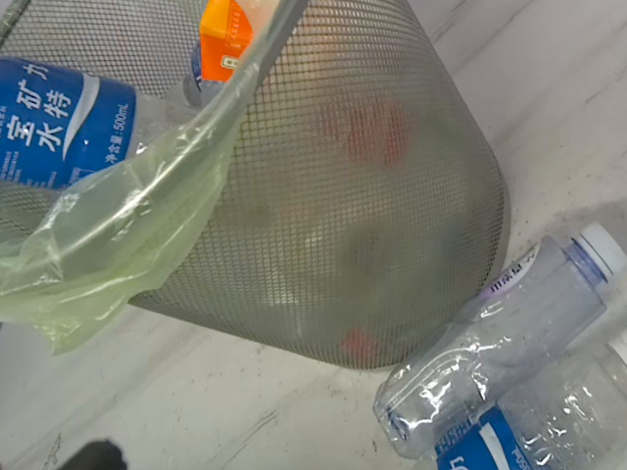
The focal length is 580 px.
**The surface at x=255, y=306 further away than the surface at x=47, y=462? (Y/N)**
N

**Could you estimate how far the surface at x=607, y=302 is from the camera? A rough figure will do. Tell me briefly.**
About 0.37 m.

**I'm trying to figure out how much farther back the surface at x=120, y=86 is than the surface at x=94, y=196. Any idea? A rough figure will do. Tell me briefly.**
Looks like 0.13 m.

**How far from the camera would you say the surface at x=165, y=233 is? A rough figure will do. Tell me briefly.**
Looks like 0.22 m.

